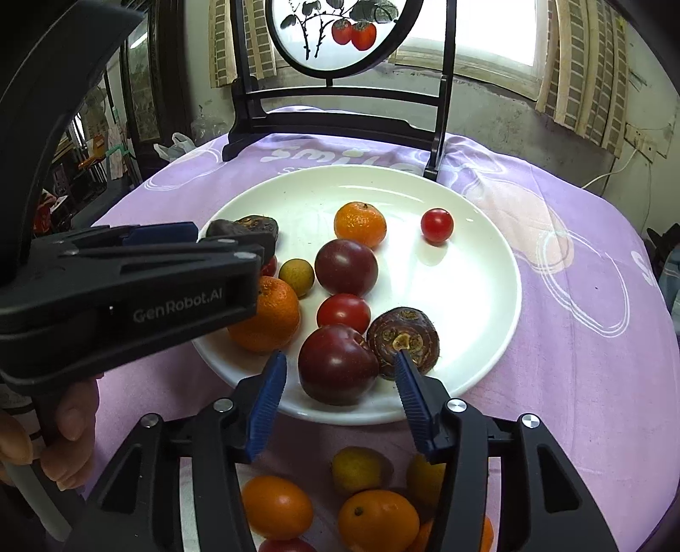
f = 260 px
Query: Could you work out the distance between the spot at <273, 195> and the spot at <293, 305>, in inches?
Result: 6.1
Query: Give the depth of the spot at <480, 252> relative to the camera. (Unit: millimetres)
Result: 198
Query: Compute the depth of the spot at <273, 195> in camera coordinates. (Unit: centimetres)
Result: 25.0
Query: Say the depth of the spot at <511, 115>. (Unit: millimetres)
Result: 608
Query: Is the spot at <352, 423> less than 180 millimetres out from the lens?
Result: Yes
